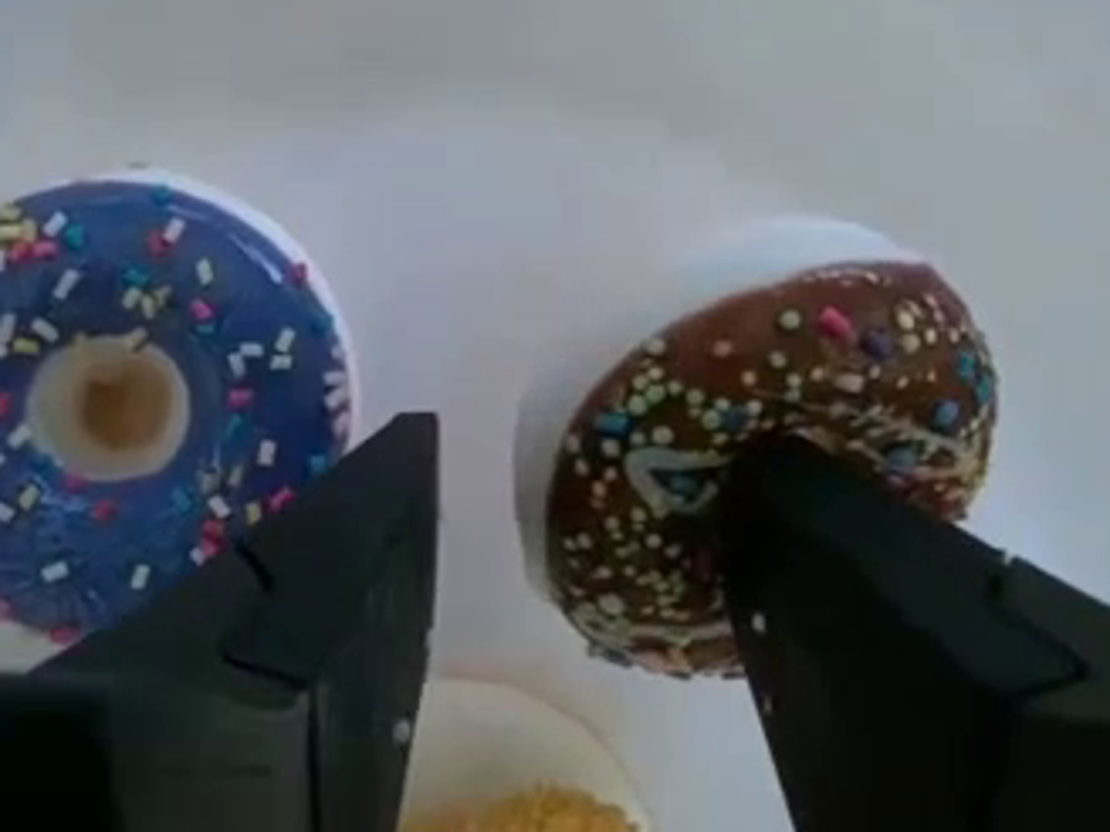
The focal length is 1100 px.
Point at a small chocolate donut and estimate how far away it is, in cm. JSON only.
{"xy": [834, 360], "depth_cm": 8.9}
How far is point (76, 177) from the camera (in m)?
0.10
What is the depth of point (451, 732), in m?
0.11
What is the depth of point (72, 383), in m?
0.10
